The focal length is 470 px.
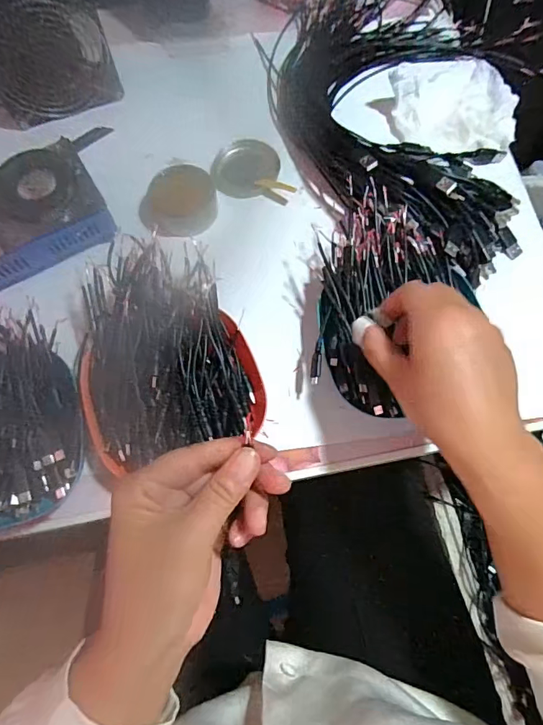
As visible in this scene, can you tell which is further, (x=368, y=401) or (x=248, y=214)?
(x=248, y=214)

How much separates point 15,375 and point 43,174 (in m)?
0.18

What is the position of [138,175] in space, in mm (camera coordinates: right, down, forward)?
(-139, -197, 489)

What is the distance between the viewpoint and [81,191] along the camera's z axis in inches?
16.66

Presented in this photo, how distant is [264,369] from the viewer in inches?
16.02

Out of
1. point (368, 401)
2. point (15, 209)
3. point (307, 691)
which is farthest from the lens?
point (15, 209)

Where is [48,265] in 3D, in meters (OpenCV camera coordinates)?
(-0.196, -0.085, 0.408)

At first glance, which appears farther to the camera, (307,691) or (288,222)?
(288,222)

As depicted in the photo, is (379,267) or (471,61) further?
(471,61)

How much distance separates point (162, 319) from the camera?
367mm

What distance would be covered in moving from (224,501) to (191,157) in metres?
0.40

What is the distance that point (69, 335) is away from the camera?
1.260 feet

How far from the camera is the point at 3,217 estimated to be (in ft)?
1.36

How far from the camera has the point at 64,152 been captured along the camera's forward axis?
426 mm

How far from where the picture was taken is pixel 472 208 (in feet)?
1.38

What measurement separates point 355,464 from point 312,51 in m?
0.46

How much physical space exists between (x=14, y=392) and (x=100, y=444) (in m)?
0.08

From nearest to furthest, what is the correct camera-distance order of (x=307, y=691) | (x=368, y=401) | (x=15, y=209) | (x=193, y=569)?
1. (x=193, y=569)
2. (x=307, y=691)
3. (x=368, y=401)
4. (x=15, y=209)

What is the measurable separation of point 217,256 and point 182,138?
0.17 metres

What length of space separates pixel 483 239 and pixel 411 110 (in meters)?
0.17

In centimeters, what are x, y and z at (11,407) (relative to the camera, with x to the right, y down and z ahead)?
(-20.1, 3.5, 36.0)

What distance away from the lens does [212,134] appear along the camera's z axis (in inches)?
20.42

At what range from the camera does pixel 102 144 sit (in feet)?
1.63
